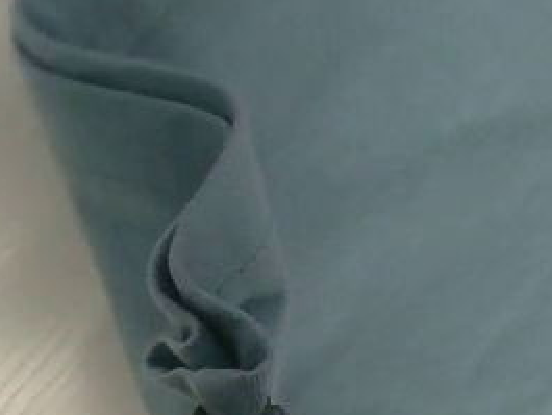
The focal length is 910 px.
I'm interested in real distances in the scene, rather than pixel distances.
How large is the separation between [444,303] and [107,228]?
8.2 centimetres

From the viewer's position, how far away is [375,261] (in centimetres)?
20.0

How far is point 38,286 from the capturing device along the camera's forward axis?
0.17 m

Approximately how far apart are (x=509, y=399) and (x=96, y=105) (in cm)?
12.6

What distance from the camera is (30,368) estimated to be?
175 mm

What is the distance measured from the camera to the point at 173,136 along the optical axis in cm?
17.4

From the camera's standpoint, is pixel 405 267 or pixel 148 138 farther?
pixel 405 267

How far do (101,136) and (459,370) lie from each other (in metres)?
0.10

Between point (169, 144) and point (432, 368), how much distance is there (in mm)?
85

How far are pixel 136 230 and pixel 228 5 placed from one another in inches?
1.81

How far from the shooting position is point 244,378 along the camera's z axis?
0.482 feet

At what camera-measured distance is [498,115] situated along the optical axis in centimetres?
20.5

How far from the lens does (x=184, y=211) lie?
0.544ft

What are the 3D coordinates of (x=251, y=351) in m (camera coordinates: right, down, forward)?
(-0.004, 0.025, 0.155)

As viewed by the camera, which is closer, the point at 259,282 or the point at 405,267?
the point at 259,282

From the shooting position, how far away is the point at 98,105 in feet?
0.55

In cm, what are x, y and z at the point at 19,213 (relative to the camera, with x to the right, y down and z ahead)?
(-4.8, 0.1, 16.8)

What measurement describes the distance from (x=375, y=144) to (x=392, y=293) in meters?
0.03

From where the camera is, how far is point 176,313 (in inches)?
6.25

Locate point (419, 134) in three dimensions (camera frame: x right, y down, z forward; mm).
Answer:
(31, -15, 198)
